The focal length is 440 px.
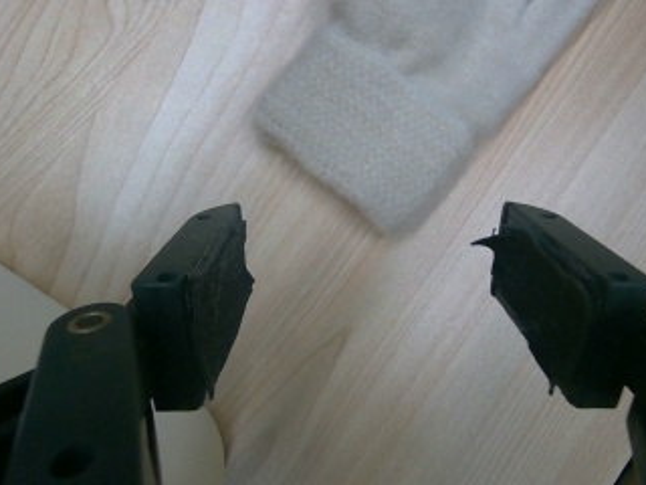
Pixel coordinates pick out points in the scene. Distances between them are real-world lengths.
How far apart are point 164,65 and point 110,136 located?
0.120ft

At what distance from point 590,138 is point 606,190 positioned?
23 mm

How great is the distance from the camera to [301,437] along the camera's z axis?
173 mm

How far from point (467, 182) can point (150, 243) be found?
0.430 feet

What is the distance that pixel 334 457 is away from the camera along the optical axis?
17.2 cm

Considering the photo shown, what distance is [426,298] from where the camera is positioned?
176 mm

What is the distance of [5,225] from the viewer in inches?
7.03

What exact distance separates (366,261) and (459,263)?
1.50 inches

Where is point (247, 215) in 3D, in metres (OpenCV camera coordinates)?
(-0.030, -0.011, 0.179)

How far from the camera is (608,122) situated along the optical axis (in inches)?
7.08

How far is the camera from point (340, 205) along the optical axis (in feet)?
0.59

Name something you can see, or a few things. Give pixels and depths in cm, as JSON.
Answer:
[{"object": "cuff", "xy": [364, 142], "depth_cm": 16.5}]

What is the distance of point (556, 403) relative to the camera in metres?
0.17

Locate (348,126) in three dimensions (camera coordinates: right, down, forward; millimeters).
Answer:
(10, -44, 165)

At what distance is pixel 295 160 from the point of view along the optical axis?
17.0 cm
